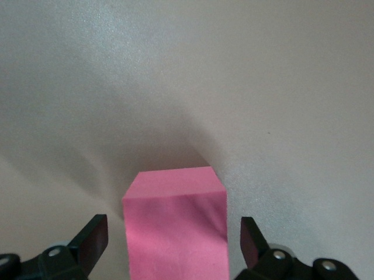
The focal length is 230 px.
Going by the picture from the wrist, should the gripper shift up or shift down to point at the pink cube at [175, 224]? Reply in plain English.
Direction: up.
From the jaws, how far left or right is the pink cube at [175, 224]? Reply in plain English.
It's 3 mm right.
